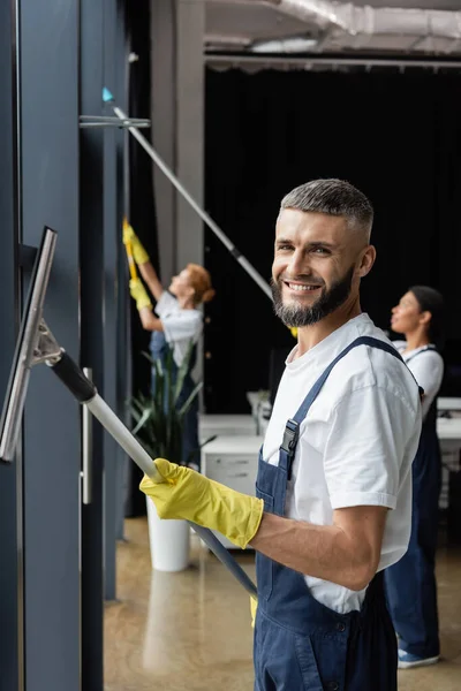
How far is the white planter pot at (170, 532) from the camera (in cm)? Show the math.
Endpoints: (149, 498), (154, 570)
True span ≈ 35.9 cm
Span in the image = √((154 - 149)² + (570 - 498)²) = 72 px
Focal length ≈ 880 px
Depth = focal length · true span / span in the image = 880 · 35.9 / 72 = 438.8 cm
